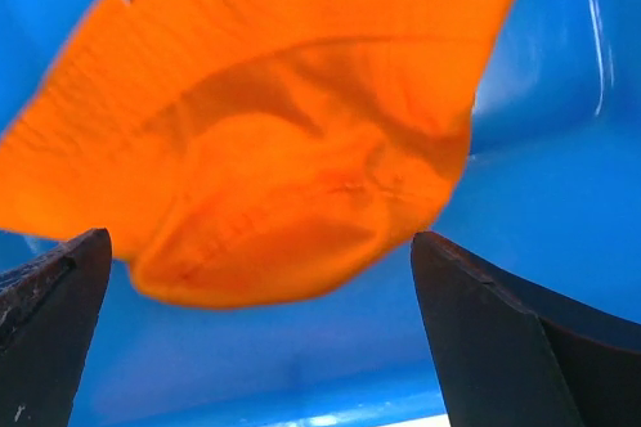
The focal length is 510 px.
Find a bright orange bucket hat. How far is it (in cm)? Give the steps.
Pixel: (252, 109)
Edges: (86, 14), (468, 150)
Apparent size = √((468 − 86)² + (150 − 14)²) = 405 px
Physical size ≈ 19.9 cm
Depth = focal length × physical size / apparent size = 510 × 19.9 / 405 = 25.1 cm
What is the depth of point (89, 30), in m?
0.245
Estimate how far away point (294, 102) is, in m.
0.238
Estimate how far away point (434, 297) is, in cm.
12.8
